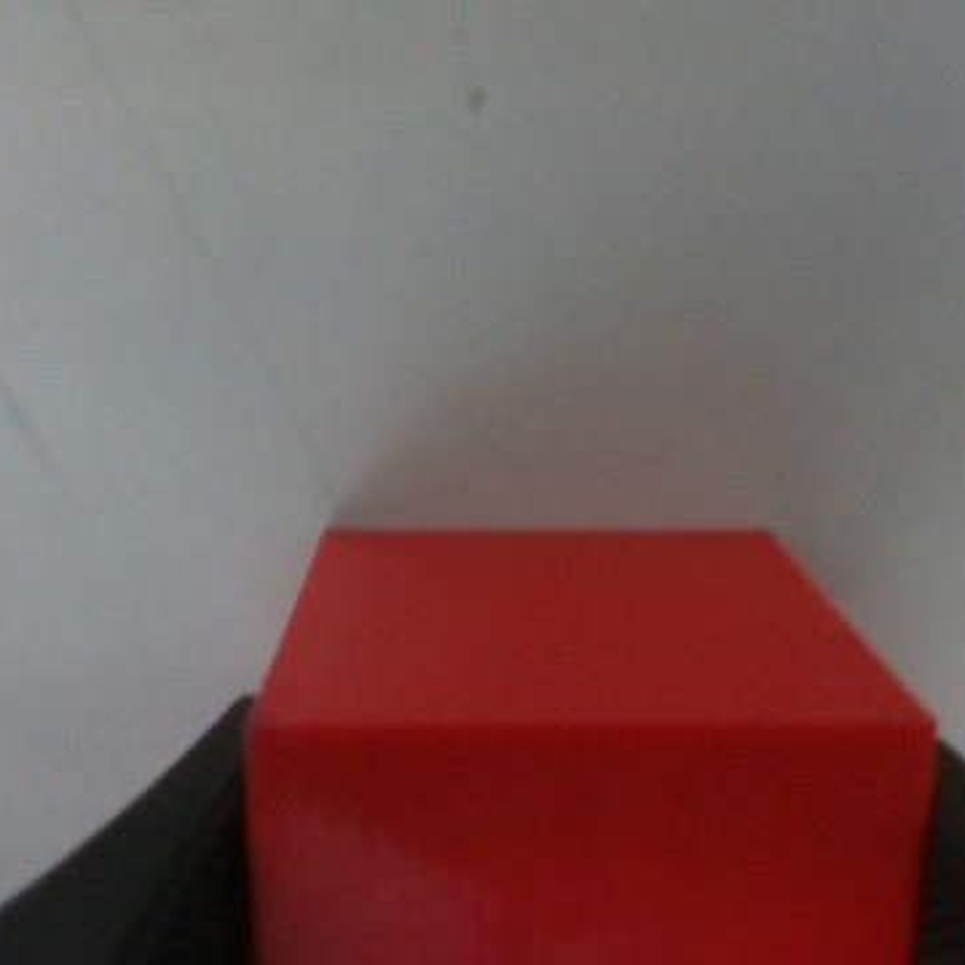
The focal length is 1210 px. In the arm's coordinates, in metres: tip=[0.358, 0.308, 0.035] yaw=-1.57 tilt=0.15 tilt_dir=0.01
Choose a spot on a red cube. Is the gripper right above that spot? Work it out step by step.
Red cube: pixel (585, 711)
Where the gripper would land: (558, 803)
Gap right in the image ≈ 0.000 m
Gap up in the image ≈ 0.018 m
Image right, in the arm's axes = (cos(yaw), sin(yaw)) = (cos(-1.57), sin(-1.57)) = (0.001, -1.000)
Image up, in the arm's axes = (-sin(yaw), cos(yaw)) = (1.000, 0.001)
Move = gap right * image right + gap up * image up = 0.000 * (0.001, -1.000) + 0.018 * (1.000, 0.001) = (0.018, 0.000) m
Target = tip + move = (0.358, 0.308) + (0.018, 0.000) = (0.376, 0.308) m
Length of the move = sqrt(0.018^2 + 0.000^2) = 0.018 m
Lined up (within 0.02 m)? 0.018 < 0.02, so yes
